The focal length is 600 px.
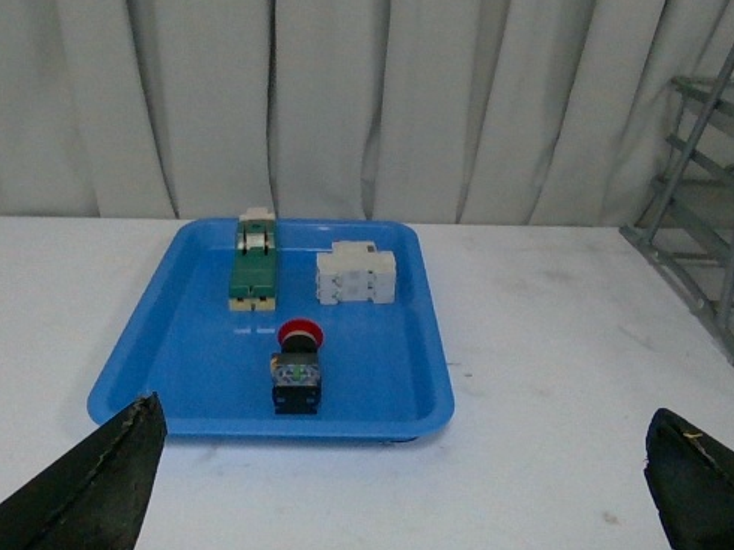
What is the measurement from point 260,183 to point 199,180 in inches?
2.89

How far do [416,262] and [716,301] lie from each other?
30.2 centimetres

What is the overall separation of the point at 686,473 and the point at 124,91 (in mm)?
671

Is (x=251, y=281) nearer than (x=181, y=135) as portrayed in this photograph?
Yes

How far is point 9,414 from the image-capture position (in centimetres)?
44.9

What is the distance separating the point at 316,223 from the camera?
69.0cm

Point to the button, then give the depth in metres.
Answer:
[299,366], 0.453 metres

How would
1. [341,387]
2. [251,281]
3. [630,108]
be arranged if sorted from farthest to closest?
[630,108]
[251,281]
[341,387]

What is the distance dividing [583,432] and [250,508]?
257mm

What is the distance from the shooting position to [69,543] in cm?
7.1

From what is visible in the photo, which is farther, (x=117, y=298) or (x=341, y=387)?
(x=117, y=298)

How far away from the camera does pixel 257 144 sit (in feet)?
2.26

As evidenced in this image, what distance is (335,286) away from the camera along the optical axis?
1.935 feet

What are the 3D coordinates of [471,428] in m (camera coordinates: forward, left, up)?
(0.463, -0.080, -0.118)

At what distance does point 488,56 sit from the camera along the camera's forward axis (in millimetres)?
644

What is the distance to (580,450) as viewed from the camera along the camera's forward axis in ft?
1.47

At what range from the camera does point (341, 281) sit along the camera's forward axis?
589mm

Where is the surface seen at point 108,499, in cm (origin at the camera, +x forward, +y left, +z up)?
(7.9, 3.5, -3.1)
